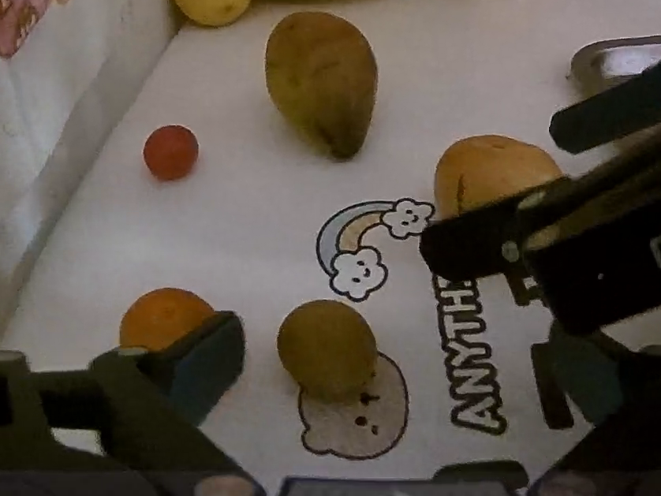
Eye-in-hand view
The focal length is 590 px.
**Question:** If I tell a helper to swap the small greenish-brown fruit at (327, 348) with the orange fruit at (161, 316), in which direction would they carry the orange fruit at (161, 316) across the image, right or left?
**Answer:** Right.

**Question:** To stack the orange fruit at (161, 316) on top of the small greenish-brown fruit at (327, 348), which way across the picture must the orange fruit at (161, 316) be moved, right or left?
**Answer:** Right.

